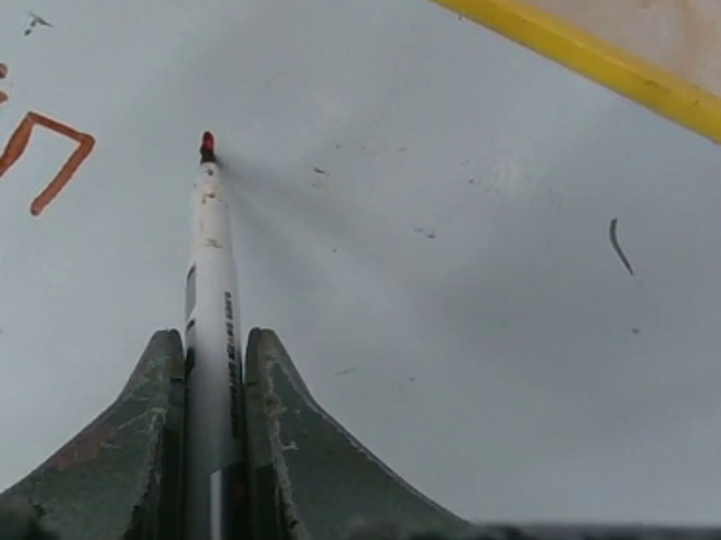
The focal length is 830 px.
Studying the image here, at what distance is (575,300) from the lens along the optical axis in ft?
0.601

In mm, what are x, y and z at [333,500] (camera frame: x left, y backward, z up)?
(3, -78, -21)

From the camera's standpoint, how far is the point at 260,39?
0.163 metres

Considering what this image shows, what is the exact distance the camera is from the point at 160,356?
121 millimetres

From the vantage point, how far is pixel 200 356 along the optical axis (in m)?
0.125

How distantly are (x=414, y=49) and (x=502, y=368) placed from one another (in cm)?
7.9

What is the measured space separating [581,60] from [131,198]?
0.349 ft

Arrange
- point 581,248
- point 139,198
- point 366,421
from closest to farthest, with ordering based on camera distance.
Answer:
point 581,248 → point 139,198 → point 366,421

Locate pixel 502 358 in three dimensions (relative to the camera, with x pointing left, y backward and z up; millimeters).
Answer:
(-32, -197, -20)

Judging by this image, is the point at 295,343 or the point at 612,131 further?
the point at 295,343

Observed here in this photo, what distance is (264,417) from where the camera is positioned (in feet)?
0.328

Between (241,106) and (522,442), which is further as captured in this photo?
(522,442)

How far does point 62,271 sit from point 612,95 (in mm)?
144

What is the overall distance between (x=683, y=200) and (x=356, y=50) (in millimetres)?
68

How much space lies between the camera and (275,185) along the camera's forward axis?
0.605 ft

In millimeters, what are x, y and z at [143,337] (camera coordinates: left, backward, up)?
(60, -225, -19)

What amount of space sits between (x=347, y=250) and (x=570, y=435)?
0.226 ft

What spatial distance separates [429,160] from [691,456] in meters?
0.092

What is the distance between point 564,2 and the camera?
1.304ft

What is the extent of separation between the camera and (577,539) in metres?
0.036

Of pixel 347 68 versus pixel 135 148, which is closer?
pixel 347 68

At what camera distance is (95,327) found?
228mm

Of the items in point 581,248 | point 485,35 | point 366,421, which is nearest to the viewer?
point 485,35
